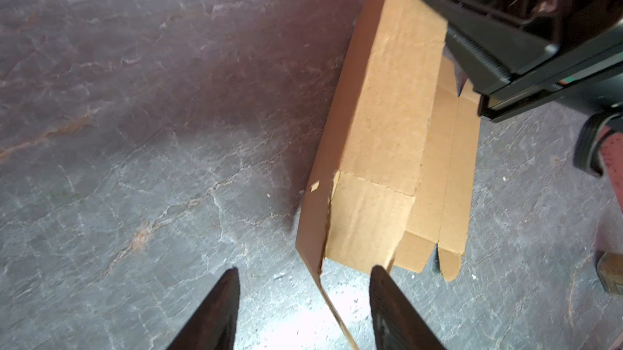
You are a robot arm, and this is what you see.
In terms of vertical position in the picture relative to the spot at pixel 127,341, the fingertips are further up.
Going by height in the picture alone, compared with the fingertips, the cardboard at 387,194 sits higher.
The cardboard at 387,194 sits 0.055 meters from the gripper's fingertips.
